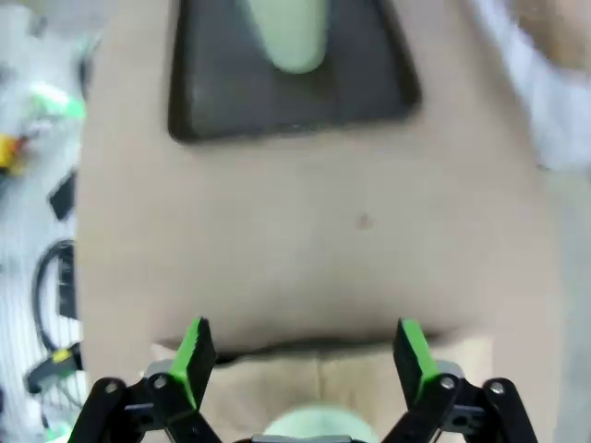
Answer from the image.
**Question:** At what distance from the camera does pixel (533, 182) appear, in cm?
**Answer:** 32.8

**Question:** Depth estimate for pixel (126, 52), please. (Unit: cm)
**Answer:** 40.0

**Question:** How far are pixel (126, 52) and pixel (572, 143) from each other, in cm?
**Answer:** 64.3

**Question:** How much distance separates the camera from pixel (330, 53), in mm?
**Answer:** 367

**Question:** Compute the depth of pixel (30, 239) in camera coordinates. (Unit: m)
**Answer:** 0.525

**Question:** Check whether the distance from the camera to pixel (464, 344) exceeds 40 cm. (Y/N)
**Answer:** N

